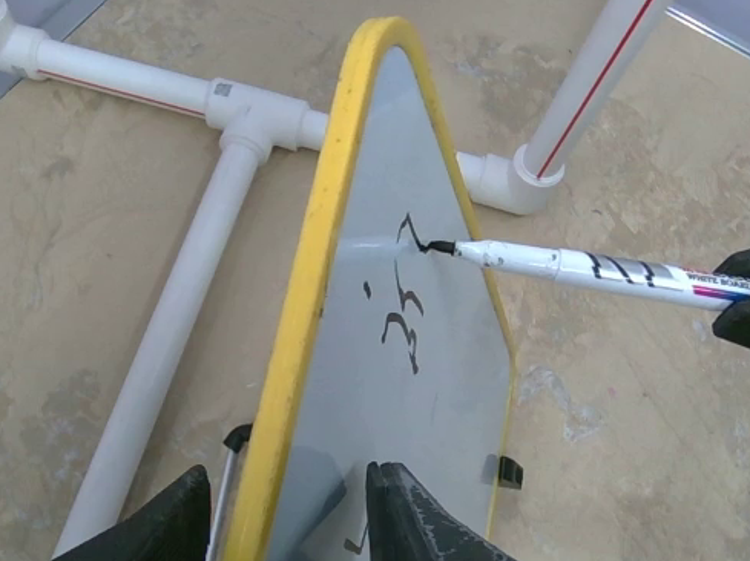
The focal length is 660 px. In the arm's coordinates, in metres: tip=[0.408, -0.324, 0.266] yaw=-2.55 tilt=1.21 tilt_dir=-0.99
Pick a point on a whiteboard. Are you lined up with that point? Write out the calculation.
Whiteboard: pixel (404, 383)
Going straight down, the gripper lands at: (299, 474)
Offset right in the image: about 0.026 m
Offset up in the image: about 0.027 m
Image right, in the arm's axes = (cos(yaw), sin(yaw)) = (cos(-2.55), sin(-2.55)) = (-0.830, -0.558)
Image up, in the arm's axes = (-sin(yaw), cos(yaw)) = (0.558, -0.830)
Move = offset right * image right + offset up * image up = 0.026 * (-0.830, -0.558) + 0.027 * (0.558, -0.830) = (-0.007, -0.037) m
Target = tip + move = (0.408, -0.324) + (-0.007, -0.037) = (0.401, -0.361) m
Distance to move = sqrt((-0.007)^2 + (-0.037)^2) = 0.038 m
Lined up (within 0.02 m)? 0.038 >= 0.02, so no
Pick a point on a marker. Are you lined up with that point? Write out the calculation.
Marker: pixel (585, 269)
Going straight down, the gripper lands at: (299, 474)
Offset right in the image: about 0.077 m
Offset up in the image: about 0.059 m
Image right, in the arm's axes = (cos(yaw), sin(yaw)) = (cos(-2.55), sin(-2.55)) = (-0.830, -0.558)
Image up, in the arm's axes = (-sin(yaw), cos(yaw)) = (0.558, -0.830)
Move = offset right * image right + offset up * image up = 0.077 * (-0.830, -0.558) + 0.059 * (0.558, -0.830) = (-0.031, -0.092) m
Target = tip + move = (0.408, -0.324) + (-0.031, -0.092) = (0.377, -0.416) m
Distance to move = sqrt((-0.031)^2 + (-0.092)^2) = 0.097 m
Lined up (within 0.02 m)? 0.097 >= 0.02, so no
